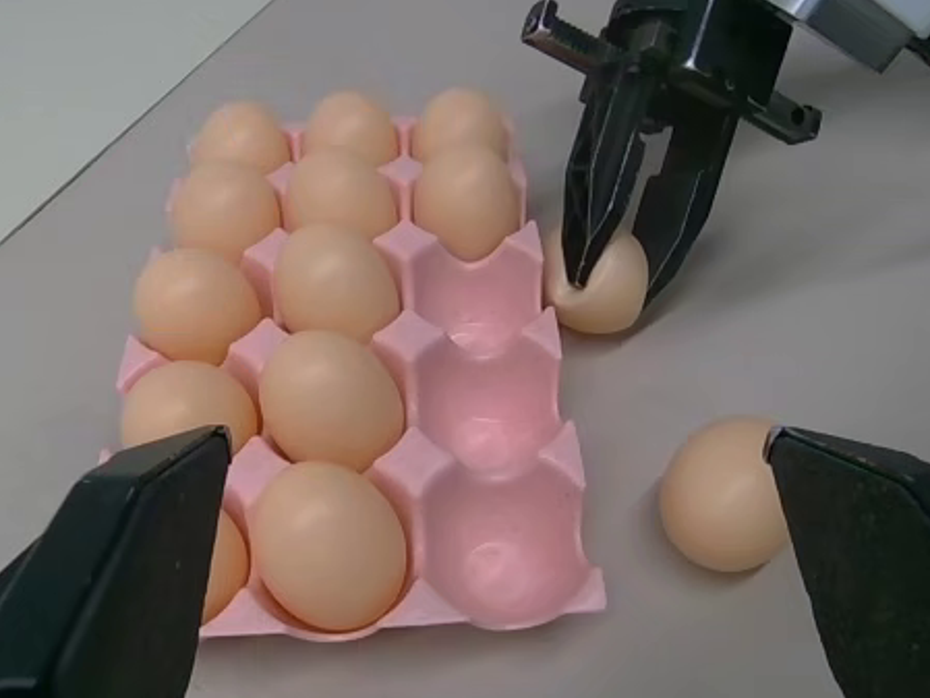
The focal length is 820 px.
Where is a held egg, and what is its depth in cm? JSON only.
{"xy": [605, 288], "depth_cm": 26.7}
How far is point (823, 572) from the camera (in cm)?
9.1
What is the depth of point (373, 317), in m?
0.253
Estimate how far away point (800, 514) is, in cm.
9.6
